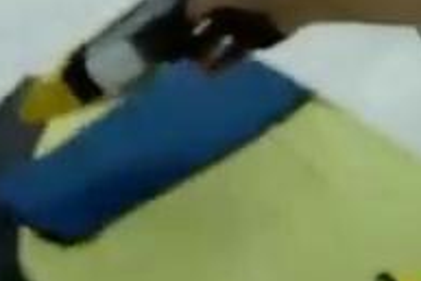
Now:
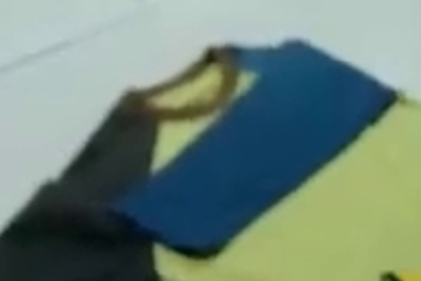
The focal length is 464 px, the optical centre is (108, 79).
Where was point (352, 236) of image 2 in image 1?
[236, 235]
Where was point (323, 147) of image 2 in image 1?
[220, 142]
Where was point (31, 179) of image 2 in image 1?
out of view
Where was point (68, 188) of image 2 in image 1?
out of view
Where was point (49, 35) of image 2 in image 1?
out of view
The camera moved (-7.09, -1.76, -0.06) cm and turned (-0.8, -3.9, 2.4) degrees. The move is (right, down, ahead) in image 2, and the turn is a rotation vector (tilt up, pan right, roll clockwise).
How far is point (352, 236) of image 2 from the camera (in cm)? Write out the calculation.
Same point in image 1: (236, 235)
Lens distortion: too large to triangulate
Depth: about 31.3 cm
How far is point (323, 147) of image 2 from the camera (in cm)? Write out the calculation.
Same point in image 1: (220, 142)
Lens distortion: too large to triangulate
Depth: about 39.2 cm
